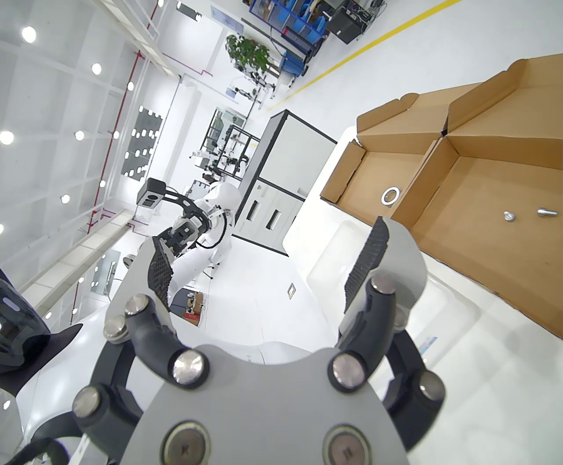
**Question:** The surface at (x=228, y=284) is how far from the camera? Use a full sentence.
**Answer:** The distance between the lens and the surface at (x=228, y=284) is 459 centimetres.

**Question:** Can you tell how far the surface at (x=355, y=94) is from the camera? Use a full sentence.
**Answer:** The camera sees the surface at (x=355, y=94) at a depth of 247 centimetres.

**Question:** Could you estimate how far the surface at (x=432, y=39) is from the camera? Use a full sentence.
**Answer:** The distance between the lens and the surface at (x=432, y=39) is 157 centimetres.

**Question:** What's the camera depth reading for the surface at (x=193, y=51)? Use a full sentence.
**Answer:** Along the camera's viewing axis, the surface at (x=193, y=51) is 504 centimetres out.

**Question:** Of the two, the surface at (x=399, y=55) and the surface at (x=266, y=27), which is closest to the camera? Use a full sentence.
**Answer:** Of the surface at (x=399, y=55) and the surface at (x=266, y=27), the lower depth value goes to the surface at (x=399, y=55).

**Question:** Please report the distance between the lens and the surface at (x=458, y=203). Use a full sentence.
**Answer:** The surface at (x=458, y=203) lies at roughly 38 centimetres from the camera.

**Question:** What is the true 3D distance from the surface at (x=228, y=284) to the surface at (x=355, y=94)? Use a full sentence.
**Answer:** The direct distance between the surface at (x=228, y=284) and the surface at (x=355, y=94) works out to 406 centimetres.

